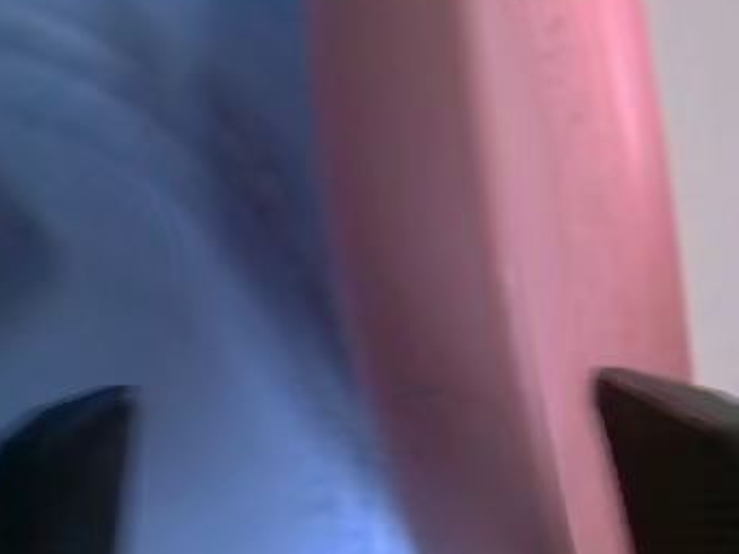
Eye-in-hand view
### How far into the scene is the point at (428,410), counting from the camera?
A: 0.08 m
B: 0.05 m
A

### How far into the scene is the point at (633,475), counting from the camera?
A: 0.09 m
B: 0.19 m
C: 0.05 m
A

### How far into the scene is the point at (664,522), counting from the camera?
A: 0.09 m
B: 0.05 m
A

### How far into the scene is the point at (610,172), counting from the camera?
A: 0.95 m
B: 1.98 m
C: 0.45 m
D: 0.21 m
D

